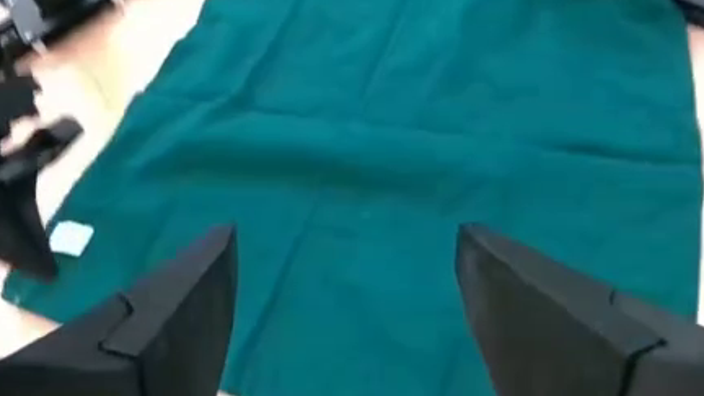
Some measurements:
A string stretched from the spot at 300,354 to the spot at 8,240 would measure 21cm.
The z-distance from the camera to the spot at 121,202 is 42cm.
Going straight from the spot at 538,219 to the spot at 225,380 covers 22cm.
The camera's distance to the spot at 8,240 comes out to 33cm.
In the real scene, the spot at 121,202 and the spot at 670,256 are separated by 39cm, point to point.
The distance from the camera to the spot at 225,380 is 33cm.
